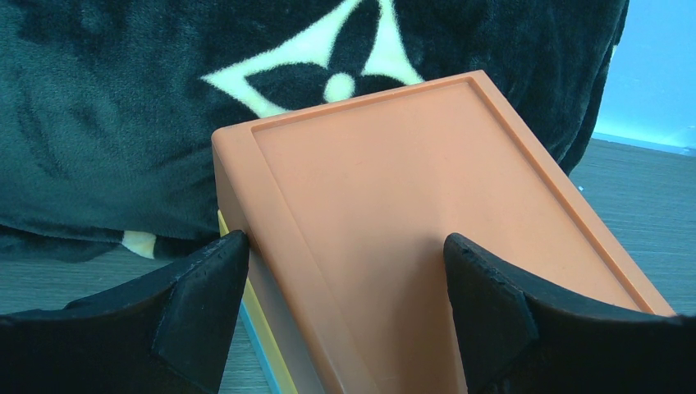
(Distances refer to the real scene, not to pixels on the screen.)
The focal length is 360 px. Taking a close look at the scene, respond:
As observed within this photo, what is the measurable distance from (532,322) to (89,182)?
246 mm

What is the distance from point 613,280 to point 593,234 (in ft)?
0.071

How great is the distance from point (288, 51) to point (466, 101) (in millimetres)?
108

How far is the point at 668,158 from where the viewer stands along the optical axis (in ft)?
2.015

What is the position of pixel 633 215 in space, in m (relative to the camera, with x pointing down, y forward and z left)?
(0.024, 0.521, -0.425)

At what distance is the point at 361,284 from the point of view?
0.428 ft

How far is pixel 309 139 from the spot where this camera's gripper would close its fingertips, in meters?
0.046

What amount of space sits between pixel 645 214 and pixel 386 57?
20.90 inches

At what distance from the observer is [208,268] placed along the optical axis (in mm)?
108

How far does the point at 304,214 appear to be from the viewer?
13.7cm

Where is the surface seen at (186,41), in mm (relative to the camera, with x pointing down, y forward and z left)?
(-86, 193, 88)

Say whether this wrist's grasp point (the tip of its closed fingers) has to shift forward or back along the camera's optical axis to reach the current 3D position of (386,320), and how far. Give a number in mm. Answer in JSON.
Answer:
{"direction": "back", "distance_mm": 23}

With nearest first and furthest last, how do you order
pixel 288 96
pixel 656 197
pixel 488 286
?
pixel 488 286
pixel 288 96
pixel 656 197

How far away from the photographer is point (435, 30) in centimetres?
22.9

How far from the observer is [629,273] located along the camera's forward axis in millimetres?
159

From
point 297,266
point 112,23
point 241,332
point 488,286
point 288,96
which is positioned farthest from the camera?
point 241,332

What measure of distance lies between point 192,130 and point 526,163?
18.9cm

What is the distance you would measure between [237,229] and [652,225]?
2.044 ft

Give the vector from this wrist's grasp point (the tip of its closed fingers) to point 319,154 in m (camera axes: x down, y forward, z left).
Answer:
(-0.037, 0.002, 0.009)

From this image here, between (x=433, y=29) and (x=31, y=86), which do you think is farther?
(x=433, y=29)

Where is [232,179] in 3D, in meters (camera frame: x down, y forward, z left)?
(-0.008, 0.137, 0.045)

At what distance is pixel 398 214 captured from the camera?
0.147 meters

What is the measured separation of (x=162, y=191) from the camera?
23.3cm

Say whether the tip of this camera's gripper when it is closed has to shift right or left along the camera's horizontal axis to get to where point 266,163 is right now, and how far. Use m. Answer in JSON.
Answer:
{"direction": "left", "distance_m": 0.030}

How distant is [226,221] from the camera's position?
0.170 meters

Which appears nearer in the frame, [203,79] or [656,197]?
[203,79]

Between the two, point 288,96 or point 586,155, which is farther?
point 586,155
